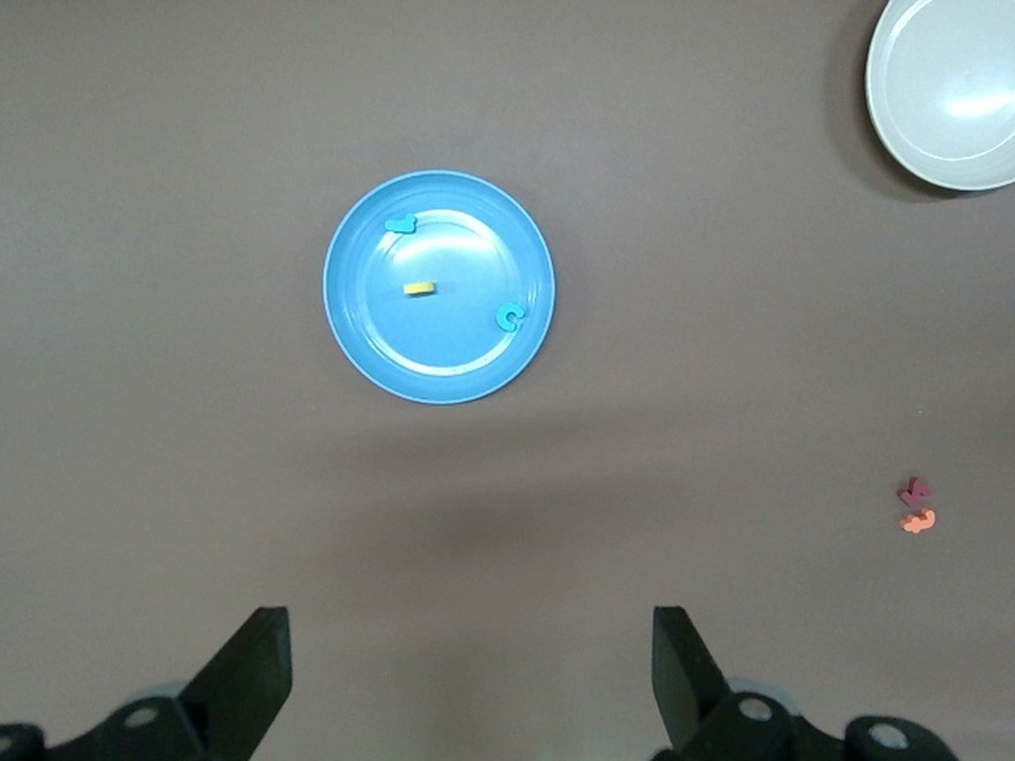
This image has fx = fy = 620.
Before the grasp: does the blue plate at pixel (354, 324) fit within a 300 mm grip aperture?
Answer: yes
